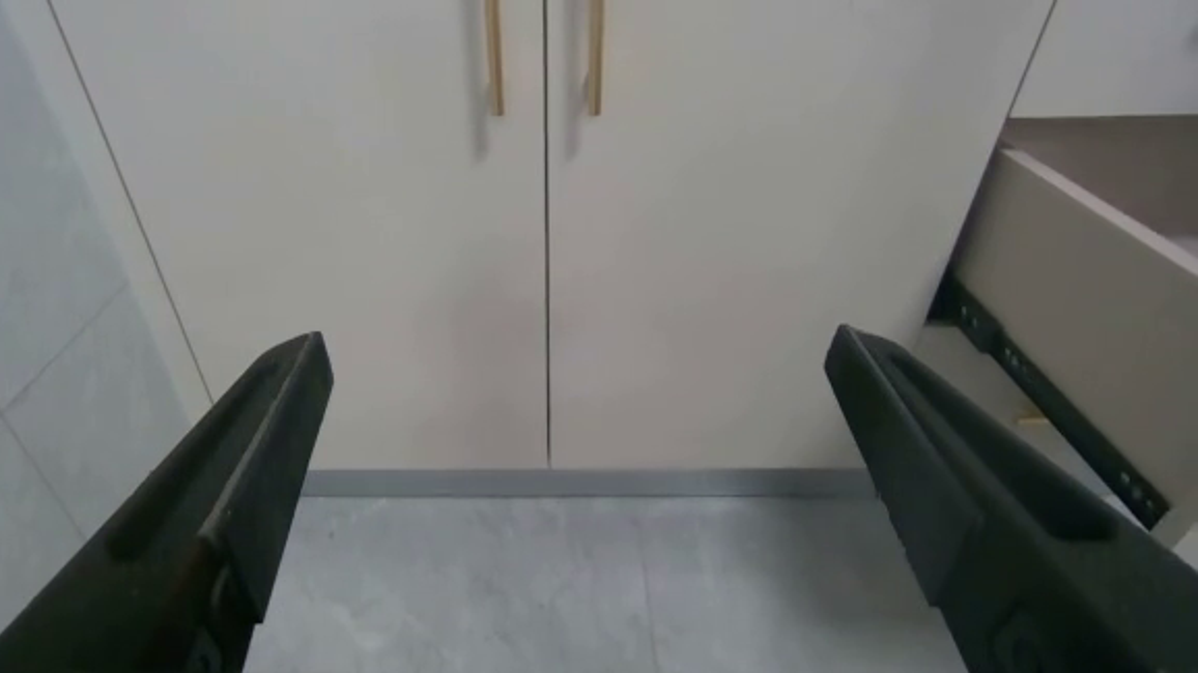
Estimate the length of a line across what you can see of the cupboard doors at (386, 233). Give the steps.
Real span ≈ 40.1 cm
Edge pixels: (146, 233), (544, 233)
Span in the image = 544 − 146 = 398 px
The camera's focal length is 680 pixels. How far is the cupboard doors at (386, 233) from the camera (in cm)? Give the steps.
Depth = focal length × real span ÷ span in the image = 680 × 40.1 ÷ 398 = 68.5 cm
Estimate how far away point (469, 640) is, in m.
0.827
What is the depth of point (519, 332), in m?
0.754
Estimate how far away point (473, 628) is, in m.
0.840
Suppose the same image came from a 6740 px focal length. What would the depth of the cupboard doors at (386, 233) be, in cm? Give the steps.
Depth = focal length × real span ÷ span in the image = 6740 × 40.1 ÷ 398 = 679.1 cm
